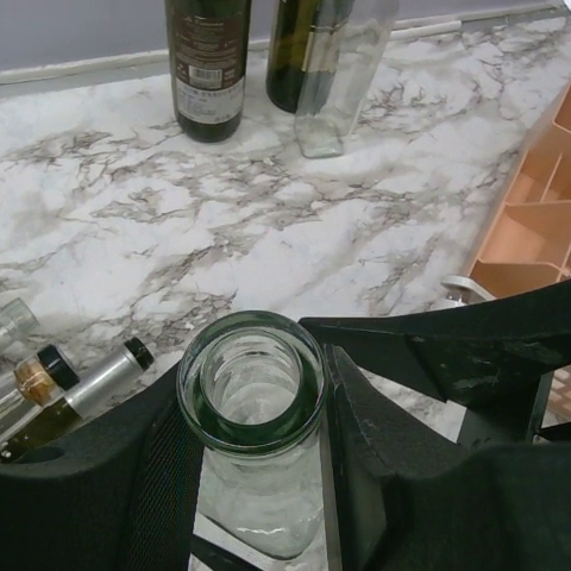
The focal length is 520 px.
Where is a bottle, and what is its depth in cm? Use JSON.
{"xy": [205, 23], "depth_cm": 42.1}
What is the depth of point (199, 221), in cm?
52.2
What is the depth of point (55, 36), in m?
0.552
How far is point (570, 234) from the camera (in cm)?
47.9
